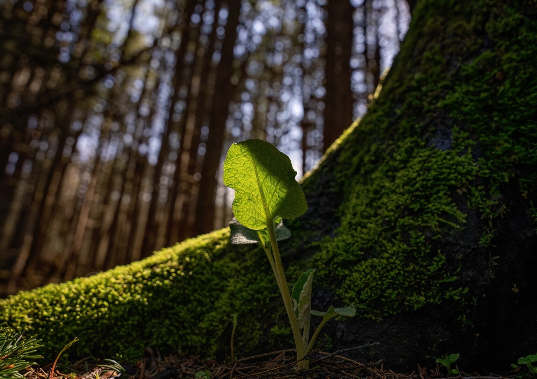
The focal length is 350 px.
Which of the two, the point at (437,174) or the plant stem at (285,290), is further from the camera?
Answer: point at (437,174)
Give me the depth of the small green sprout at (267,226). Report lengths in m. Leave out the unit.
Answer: 0.262
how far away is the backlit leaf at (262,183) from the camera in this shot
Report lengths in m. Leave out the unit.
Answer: 0.250
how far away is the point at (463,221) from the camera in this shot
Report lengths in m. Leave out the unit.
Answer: 0.286
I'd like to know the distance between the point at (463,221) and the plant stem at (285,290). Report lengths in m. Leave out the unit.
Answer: 0.160
